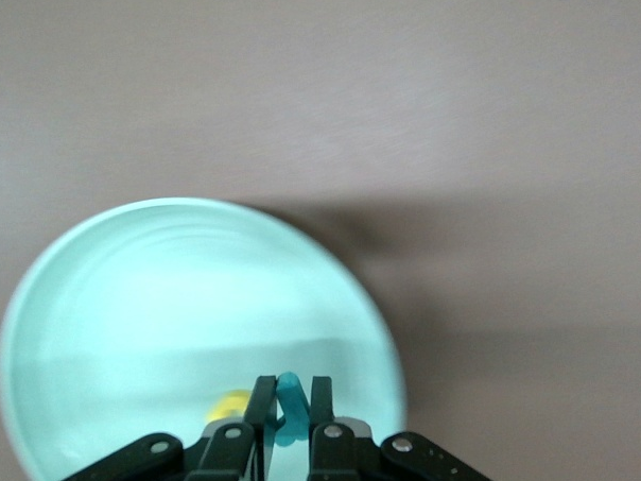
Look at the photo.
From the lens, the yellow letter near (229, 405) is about twenty-one centimetres away.
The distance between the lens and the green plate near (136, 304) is twenty-one centimetres.
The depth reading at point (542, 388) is twenty centimetres.
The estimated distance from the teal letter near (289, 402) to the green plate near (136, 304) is ten centimetres.
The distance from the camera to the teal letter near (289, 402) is fifteen centimetres.
